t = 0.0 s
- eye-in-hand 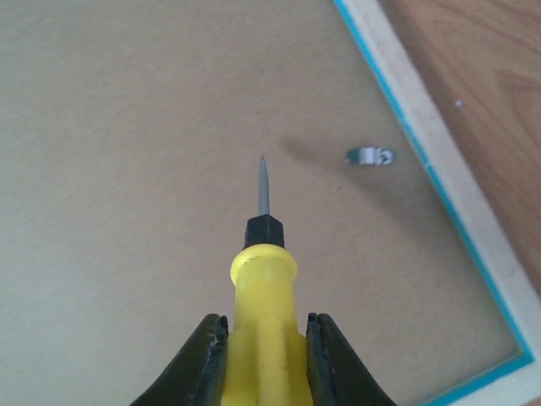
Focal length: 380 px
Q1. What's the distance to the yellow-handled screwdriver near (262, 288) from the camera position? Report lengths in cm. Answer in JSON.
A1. {"result_cm": 9.6}

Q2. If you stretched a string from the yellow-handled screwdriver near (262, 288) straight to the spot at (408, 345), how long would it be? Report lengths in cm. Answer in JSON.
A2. {"result_cm": 13.2}

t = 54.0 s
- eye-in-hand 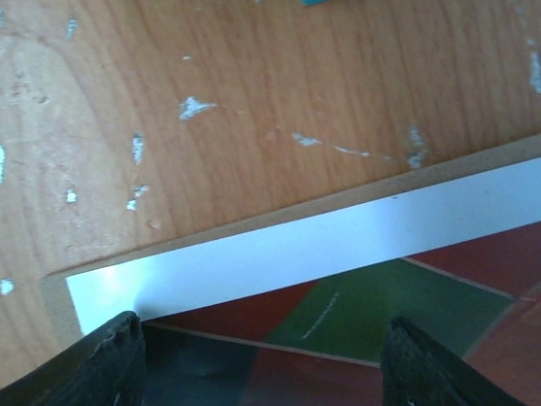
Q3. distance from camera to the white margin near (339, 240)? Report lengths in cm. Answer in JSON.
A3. {"result_cm": 9.9}

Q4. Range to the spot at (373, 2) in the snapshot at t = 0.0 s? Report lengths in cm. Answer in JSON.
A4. {"result_cm": 18.3}

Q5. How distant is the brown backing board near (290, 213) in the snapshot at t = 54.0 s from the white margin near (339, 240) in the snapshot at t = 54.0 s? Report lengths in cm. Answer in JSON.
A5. {"result_cm": 1.4}

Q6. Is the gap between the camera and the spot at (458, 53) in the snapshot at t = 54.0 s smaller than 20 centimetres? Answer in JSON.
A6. {"result": true}

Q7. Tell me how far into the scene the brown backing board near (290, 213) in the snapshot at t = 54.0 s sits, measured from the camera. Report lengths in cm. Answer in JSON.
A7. {"result_cm": 9.9}

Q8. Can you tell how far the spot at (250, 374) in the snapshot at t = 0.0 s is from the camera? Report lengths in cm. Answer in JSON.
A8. {"result_cm": 8.2}

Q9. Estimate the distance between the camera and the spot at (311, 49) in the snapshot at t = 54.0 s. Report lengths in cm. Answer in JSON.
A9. {"result_cm": 9.6}

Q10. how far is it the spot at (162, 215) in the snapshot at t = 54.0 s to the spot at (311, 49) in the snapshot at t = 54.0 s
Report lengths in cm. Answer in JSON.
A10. {"result_cm": 5.7}

